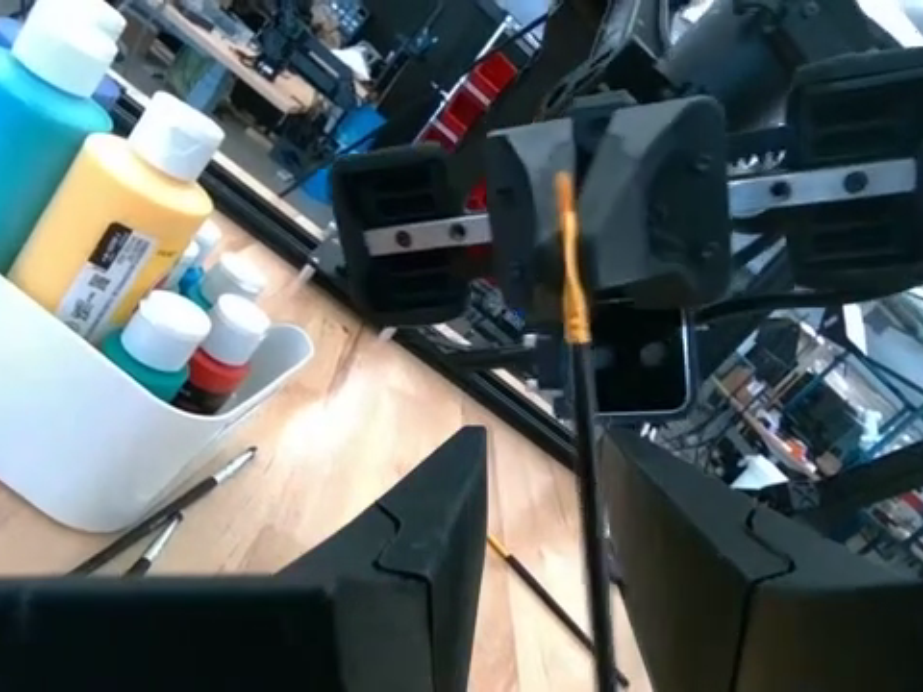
If this photo were printed as a transparency, would the blue bottle @ (18, 114) appear on the left or right when viewed face-up?
Answer:
Left.
Were the blue bottle @ (18, 114) swapped with the cap @ (175, 137), would the blue bottle @ (18, 114) move toward the left side of the frame?
Answer:
No.
Scanned at equal distance, which of the cap @ (175, 137) or the yellow bottle @ (129, 208) would fill more pixels of a time-of-flight sensor's image?
Answer:
The yellow bottle.
If the camera panned left, would the cap @ (175, 137)'s distance from the centre of the view grow?
Answer:
No.
